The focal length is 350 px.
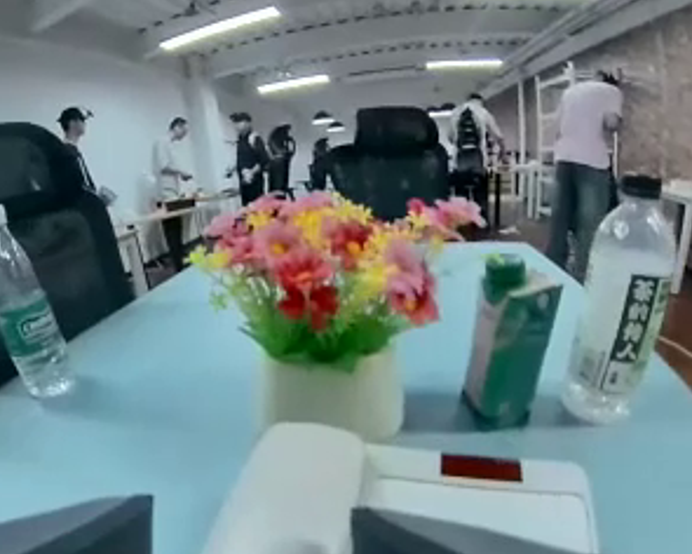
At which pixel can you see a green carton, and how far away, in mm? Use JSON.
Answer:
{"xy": [512, 346], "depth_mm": 241}

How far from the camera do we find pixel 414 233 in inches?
7.28

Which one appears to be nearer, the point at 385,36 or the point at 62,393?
the point at 62,393

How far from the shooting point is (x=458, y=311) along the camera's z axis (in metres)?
0.488

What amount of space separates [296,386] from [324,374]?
0.069 ft

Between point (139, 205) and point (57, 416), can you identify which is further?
point (139, 205)

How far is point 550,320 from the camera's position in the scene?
0.779 feet

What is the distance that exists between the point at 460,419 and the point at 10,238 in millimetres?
477

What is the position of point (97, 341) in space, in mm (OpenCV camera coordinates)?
(-370, 91, 441)

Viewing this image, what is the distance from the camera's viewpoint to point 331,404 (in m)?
0.222

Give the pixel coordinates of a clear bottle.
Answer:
[620, 318]

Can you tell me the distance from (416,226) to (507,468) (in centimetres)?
12.6

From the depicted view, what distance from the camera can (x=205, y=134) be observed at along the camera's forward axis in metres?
4.467

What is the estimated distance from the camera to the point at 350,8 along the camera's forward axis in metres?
3.989

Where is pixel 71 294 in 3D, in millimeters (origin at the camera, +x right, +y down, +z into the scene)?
(-442, 17, 468)

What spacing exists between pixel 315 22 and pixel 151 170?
9.430ft

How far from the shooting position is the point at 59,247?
46.3cm

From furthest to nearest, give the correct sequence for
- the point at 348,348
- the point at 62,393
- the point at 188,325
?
the point at 188,325, the point at 62,393, the point at 348,348

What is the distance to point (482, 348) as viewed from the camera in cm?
26.1
